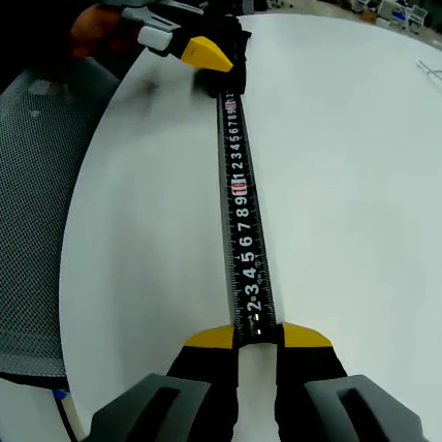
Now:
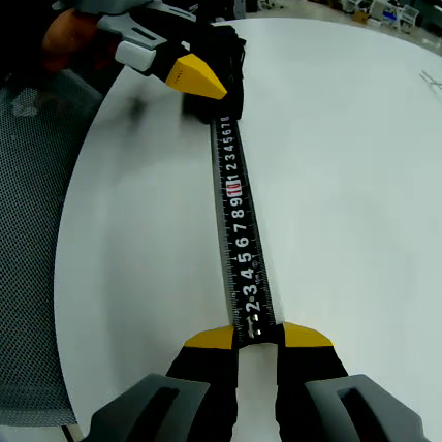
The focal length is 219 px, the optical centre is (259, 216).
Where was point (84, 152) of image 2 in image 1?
[100, 124]
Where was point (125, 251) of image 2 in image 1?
[131, 200]
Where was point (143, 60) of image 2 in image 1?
[161, 41]
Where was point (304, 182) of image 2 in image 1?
[295, 144]
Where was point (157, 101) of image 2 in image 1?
[168, 83]
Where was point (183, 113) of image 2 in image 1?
[193, 90]
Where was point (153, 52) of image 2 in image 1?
[170, 34]
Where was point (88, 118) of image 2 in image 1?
[104, 99]
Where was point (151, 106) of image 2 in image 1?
[163, 87]
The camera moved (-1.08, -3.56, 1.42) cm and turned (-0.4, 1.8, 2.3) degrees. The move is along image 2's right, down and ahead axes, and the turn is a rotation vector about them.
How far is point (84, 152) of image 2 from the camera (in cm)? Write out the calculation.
In image 1: (100, 124)
Lens distortion: too large to triangulate
Depth by eye ≈ 18.5 cm
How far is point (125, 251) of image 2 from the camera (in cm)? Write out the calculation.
In image 1: (131, 200)
Lens distortion: too large to triangulate
Depth by eye ≈ 14.0 cm
